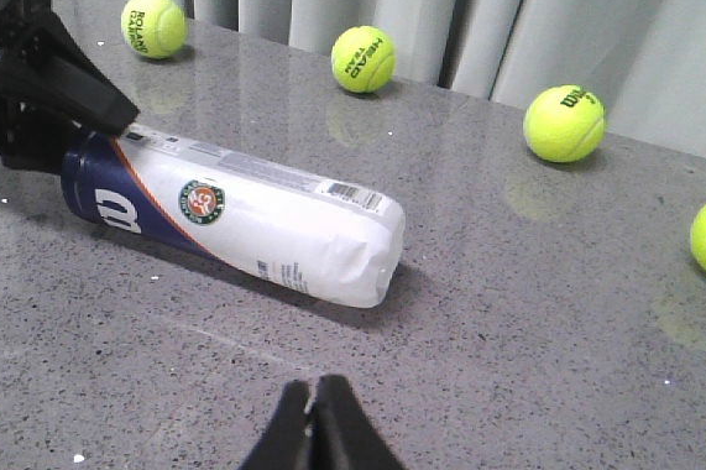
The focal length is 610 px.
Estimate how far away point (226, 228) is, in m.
0.362
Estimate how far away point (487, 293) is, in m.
0.408
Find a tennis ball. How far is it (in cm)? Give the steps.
Location: (564, 124)
Edges: (564, 85), (564, 162)
Apparent span = 162 - 85 = 77 px
Physical span ≈ 6.6 cm
Distance = focal length * physical span / apparent span = 610 * 6.6 / 77 = 52.3 cm
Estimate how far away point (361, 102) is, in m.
0.631
